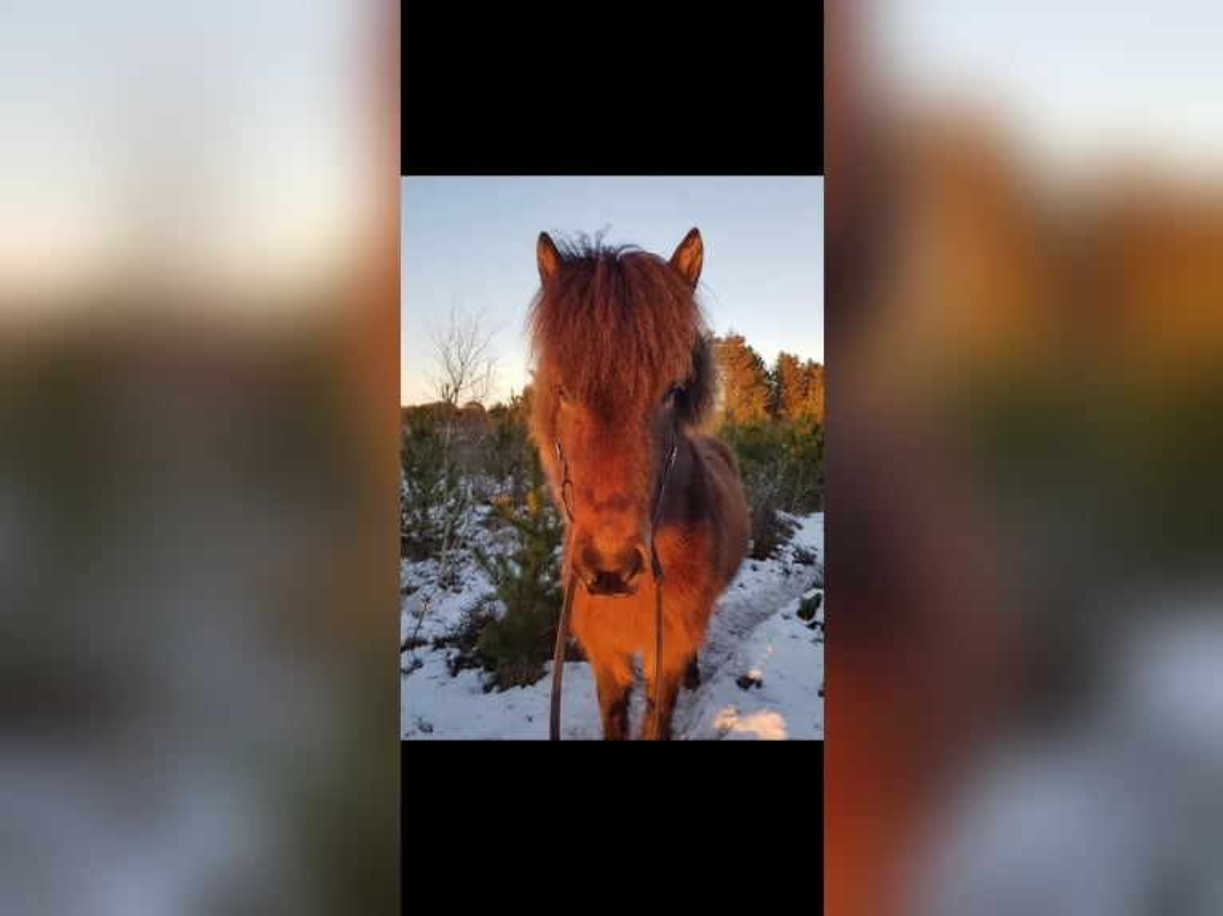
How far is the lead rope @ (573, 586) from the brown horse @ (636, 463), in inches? 13 inches
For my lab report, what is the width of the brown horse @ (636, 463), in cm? 43 centimetres
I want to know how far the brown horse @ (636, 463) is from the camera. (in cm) 188 centimetres
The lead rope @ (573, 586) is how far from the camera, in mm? 1925 millimetres
